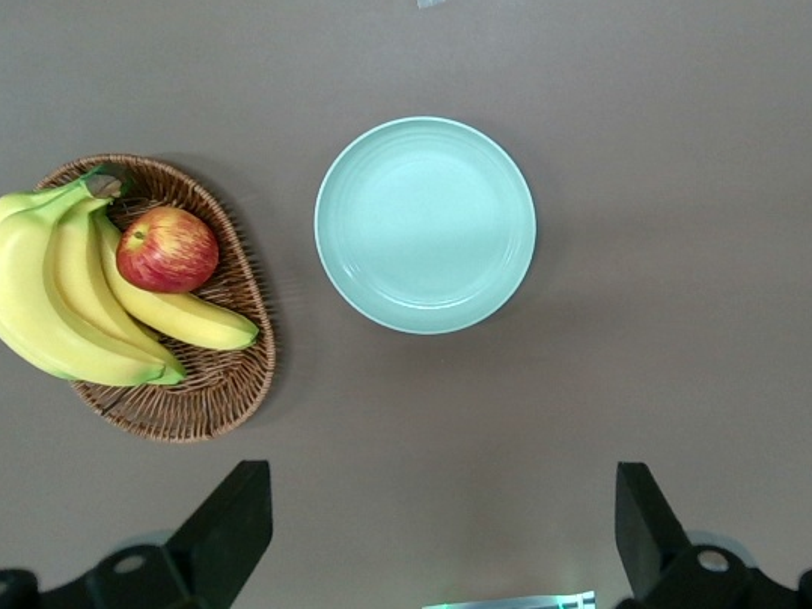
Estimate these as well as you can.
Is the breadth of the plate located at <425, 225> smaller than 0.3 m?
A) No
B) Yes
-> B
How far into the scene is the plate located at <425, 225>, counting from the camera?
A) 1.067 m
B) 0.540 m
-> B
